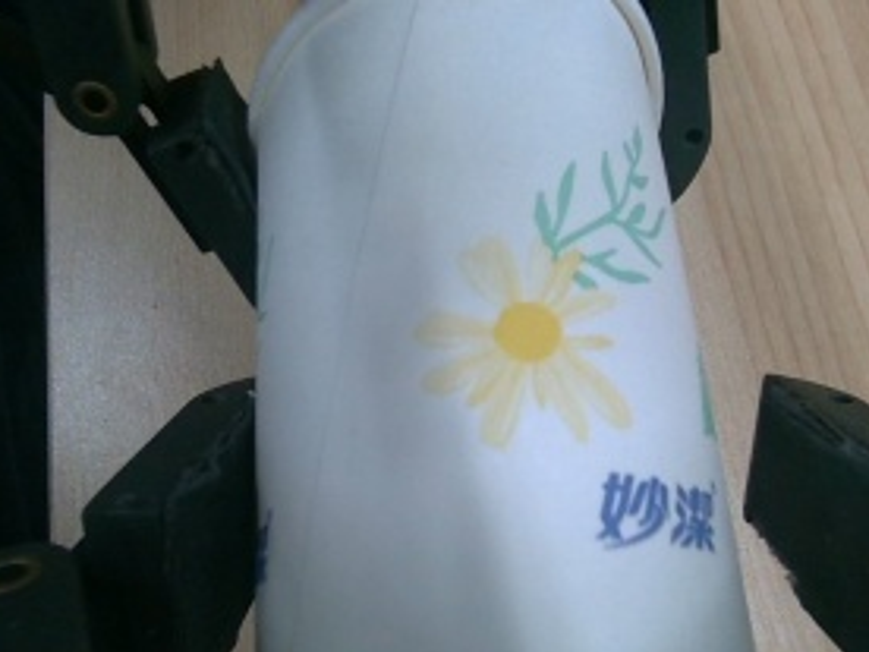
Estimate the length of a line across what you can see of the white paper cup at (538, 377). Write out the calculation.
Real span: about 4.9 cm
Edge pixels: (259, 380), (699, 376)
Span in pixels = sqrt((699 - 259)^2 + (380 - 376)^2) = 440 px
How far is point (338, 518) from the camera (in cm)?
7.2
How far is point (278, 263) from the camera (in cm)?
8.3
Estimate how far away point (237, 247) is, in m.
0.102
